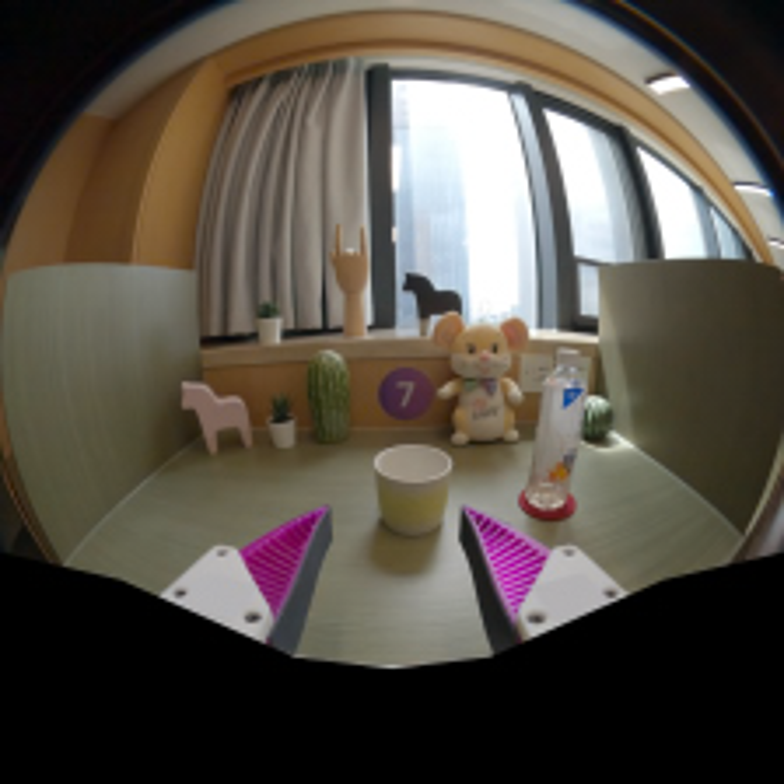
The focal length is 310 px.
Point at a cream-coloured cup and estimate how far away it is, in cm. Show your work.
Location: (411, 484)
Opposite edges: (379, 490), (446, 490)
Apparent span = 446 − 379 = 67 px
Real span ≈ 7.5 cm
Depth = focal length × real span ÷ apparent span = 310 × 7.5 ÷ 67 = 34.7 cm
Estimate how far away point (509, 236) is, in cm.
116.7
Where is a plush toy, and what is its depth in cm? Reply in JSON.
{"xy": [481, 358], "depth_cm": 54.4}
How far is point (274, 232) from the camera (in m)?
0.830
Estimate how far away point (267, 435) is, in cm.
66.5
